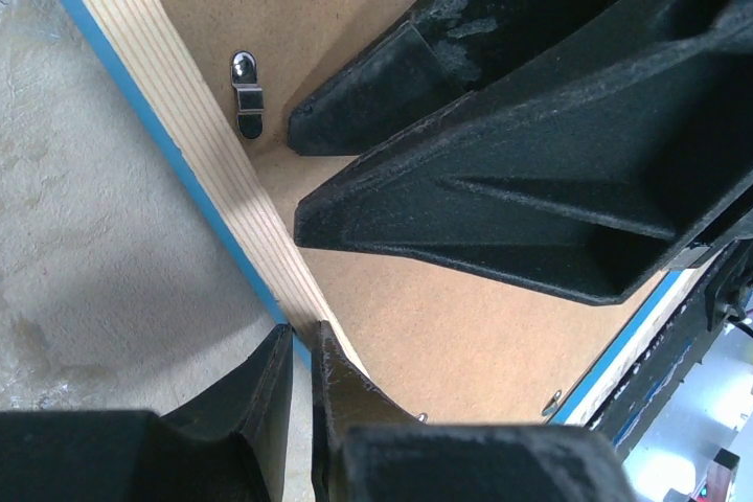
### What about the small metal clip @ 244,70, within 4 cm of the jaw tips?
No.

